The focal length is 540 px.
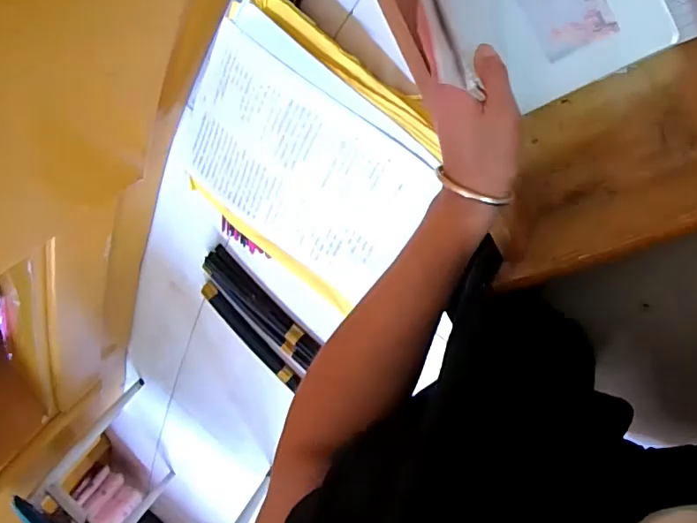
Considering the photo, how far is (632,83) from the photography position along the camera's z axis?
1.283 ft

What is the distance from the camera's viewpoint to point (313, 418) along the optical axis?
0.36 meters

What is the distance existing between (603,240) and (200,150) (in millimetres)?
471

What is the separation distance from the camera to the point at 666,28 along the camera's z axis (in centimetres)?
32.3

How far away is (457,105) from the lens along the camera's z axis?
1.050ft

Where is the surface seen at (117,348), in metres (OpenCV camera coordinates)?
(-0.471, 0.172, 0.997)

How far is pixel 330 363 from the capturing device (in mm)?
359

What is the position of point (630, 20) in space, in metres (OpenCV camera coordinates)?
(0.200, -0.182, 0.334)

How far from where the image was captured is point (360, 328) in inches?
14.02

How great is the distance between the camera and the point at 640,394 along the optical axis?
1.861 ft

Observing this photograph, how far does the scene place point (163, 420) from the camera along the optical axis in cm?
114.2

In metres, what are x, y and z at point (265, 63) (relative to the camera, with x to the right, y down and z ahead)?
(-0.095, -0.192, 0.528)

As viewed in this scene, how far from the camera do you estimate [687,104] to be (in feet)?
1.21
